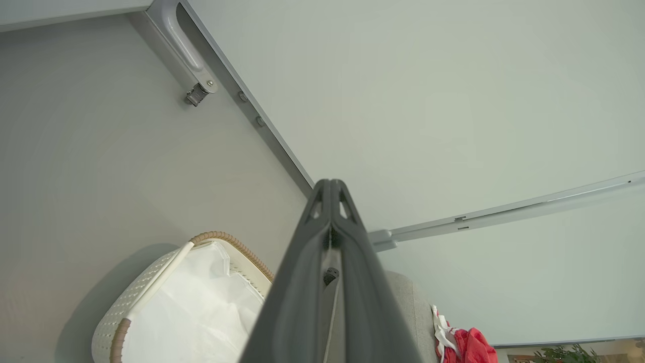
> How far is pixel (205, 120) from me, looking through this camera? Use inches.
24.9 in.
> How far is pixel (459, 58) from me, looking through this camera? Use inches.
21.6 in.
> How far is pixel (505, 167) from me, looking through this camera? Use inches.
27.0 in.
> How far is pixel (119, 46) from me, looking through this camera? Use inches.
19.6 in.
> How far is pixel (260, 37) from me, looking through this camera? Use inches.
23.9 in.
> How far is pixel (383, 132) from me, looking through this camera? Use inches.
27.4 in.
